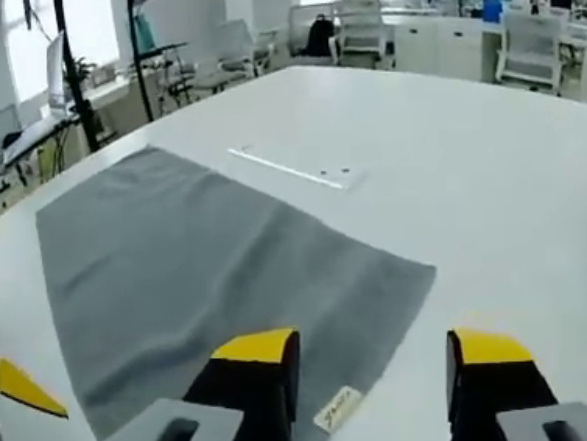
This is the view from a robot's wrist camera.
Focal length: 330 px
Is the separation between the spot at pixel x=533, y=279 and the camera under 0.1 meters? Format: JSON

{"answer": false}

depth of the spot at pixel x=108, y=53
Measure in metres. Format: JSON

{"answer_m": 3.70}

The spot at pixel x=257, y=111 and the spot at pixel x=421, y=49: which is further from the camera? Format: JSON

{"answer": "spot at pixel x=421, y=49"}

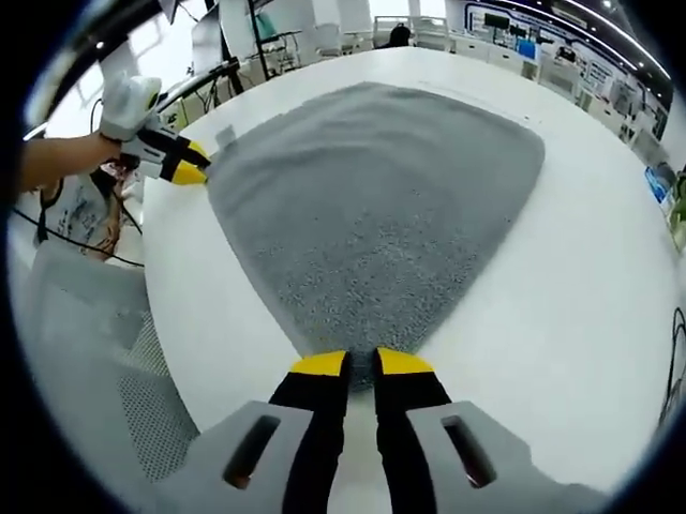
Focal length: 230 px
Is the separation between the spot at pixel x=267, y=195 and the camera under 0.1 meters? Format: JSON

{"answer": false}

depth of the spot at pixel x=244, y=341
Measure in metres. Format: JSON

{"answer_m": 0.14}

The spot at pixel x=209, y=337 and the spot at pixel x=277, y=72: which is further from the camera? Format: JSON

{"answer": "spot at pixel x=277, y=72"}

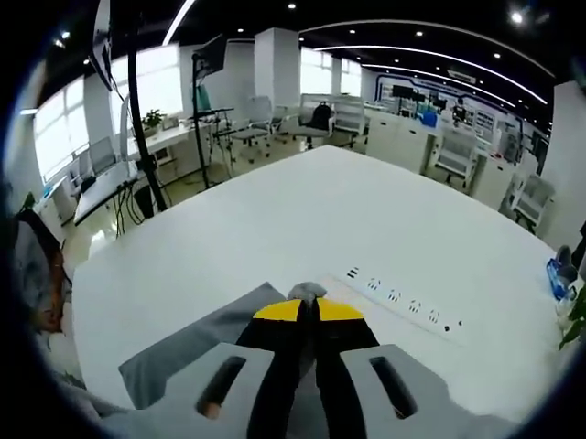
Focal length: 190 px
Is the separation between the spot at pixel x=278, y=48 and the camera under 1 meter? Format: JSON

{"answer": false}

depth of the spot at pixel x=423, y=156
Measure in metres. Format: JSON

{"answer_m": 1.96}

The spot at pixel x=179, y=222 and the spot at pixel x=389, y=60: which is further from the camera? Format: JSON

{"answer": "spot at pixel x=389, y=60"}

